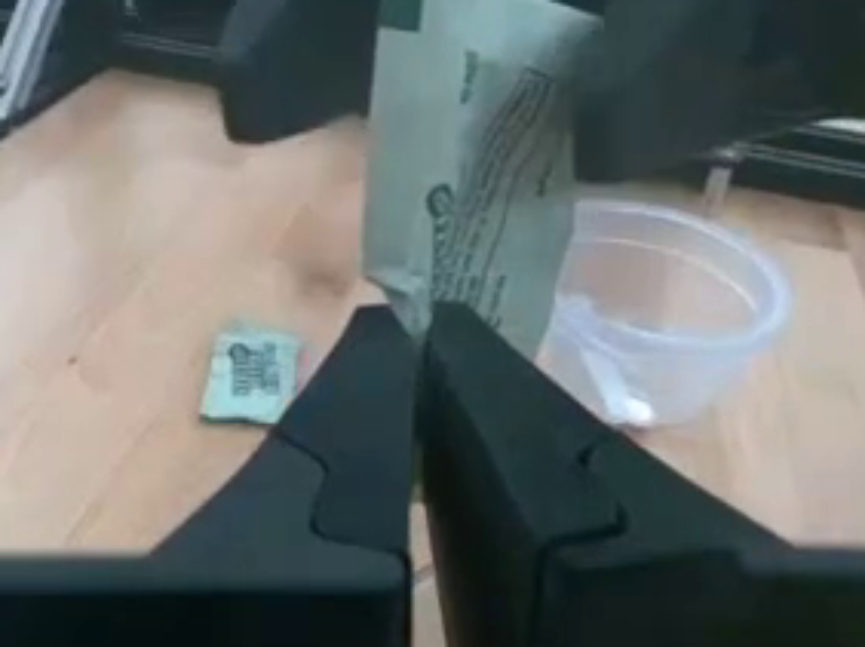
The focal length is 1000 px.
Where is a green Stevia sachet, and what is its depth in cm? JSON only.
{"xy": [480, 185], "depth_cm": 9.4}
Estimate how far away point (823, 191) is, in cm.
56.3
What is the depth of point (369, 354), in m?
0.095
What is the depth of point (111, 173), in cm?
53.6
